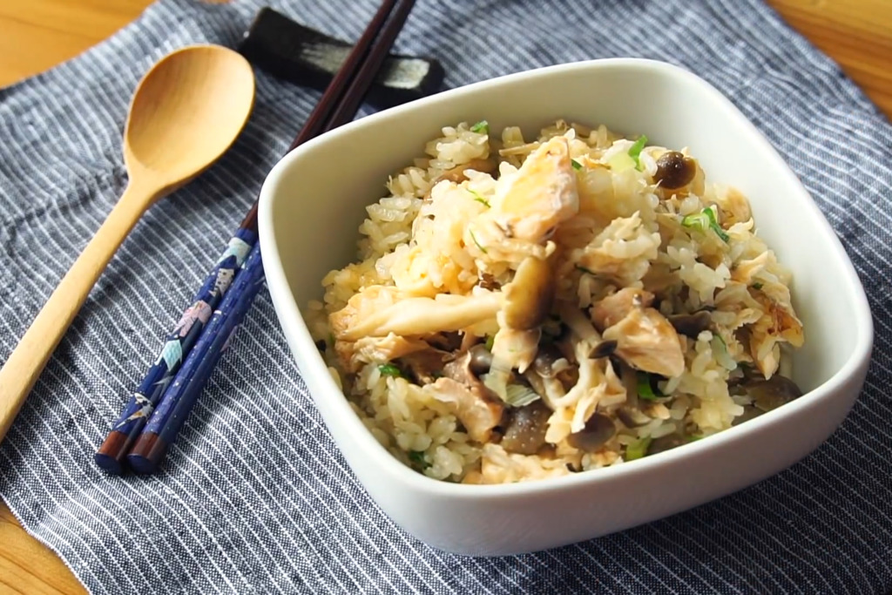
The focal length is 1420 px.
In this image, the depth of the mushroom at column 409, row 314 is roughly 36.4 cm.
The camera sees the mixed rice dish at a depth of 35.9 cm.
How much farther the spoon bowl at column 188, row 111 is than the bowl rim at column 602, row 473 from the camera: 16.4 cm.
